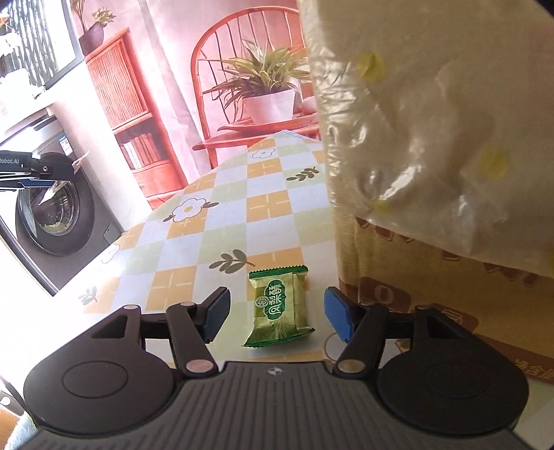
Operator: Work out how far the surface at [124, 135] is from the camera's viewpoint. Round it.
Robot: 69 centimetres
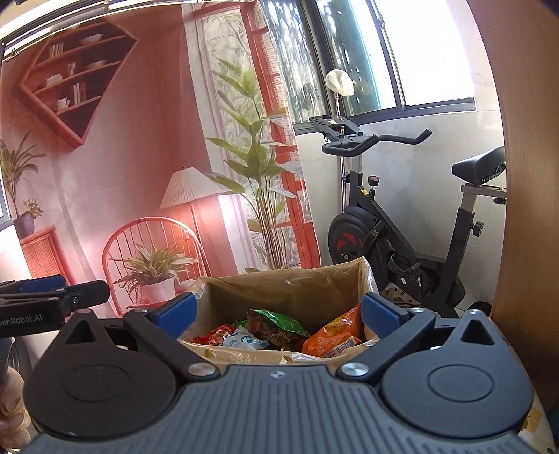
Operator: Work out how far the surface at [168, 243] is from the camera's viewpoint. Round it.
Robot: 91 centimetres
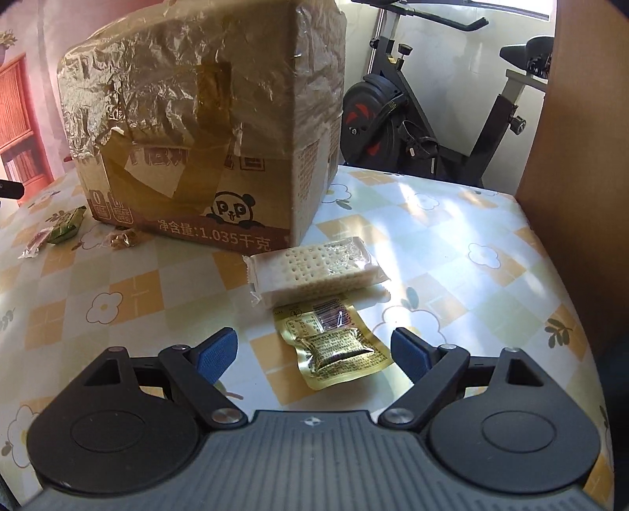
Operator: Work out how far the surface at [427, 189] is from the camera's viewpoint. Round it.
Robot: 39 centimetres
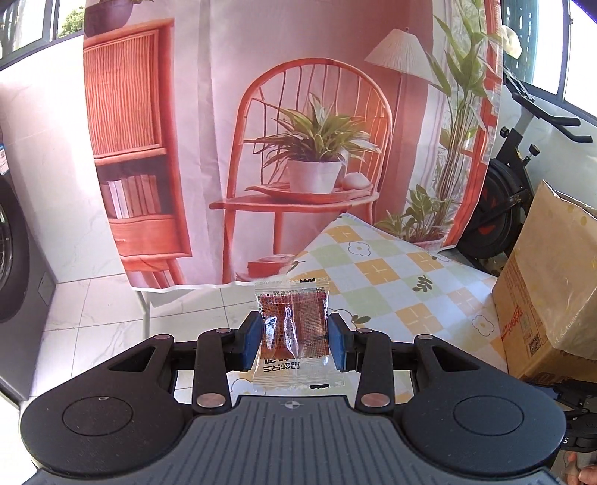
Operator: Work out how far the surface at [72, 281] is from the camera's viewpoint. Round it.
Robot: 102 centimetres
